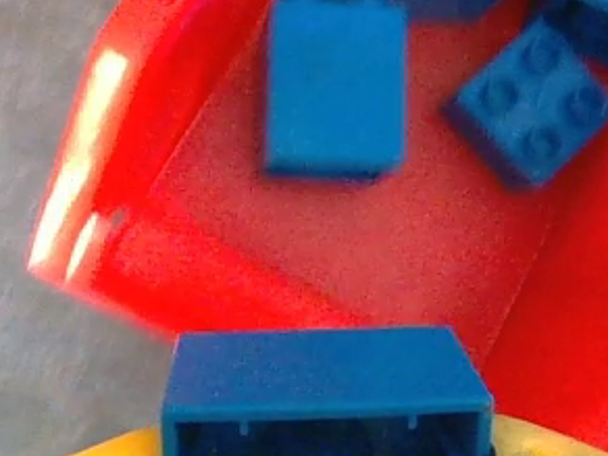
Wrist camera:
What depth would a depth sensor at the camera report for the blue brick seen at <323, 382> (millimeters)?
83
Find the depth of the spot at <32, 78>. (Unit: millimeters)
209
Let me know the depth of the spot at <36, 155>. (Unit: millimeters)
208
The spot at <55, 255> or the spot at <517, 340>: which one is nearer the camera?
spot at <55, 255>
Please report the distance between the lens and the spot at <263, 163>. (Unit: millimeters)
195
